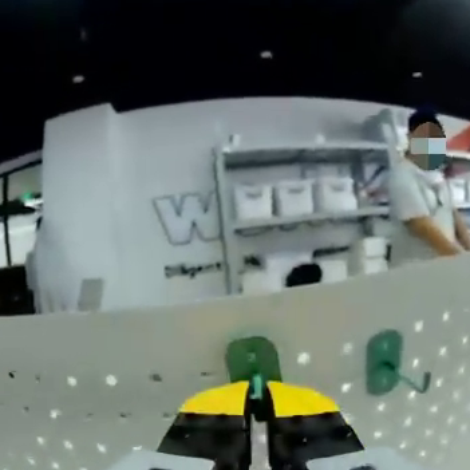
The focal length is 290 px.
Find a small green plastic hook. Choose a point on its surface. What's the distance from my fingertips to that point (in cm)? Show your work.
Where the fingertips would meet: at (247, 359), depth ≈ 12.4 cm
Small green plastic hook: at (253, 359), depth ≈ 12.7 cm
Ahead = object depth − fingertip depth = 12.7 − 12.4 = 0.3 cm
Right of the fingertips ≈ 0.3 cm
Down from the fingertips ≈ 0.1 cm
Distance = √(ahead² + right² + down²) = √(0.3² + 0.3² + 0.1²) = 0.4 cm
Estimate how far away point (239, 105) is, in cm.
256.1
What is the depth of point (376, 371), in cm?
14.7
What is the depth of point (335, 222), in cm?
269.6
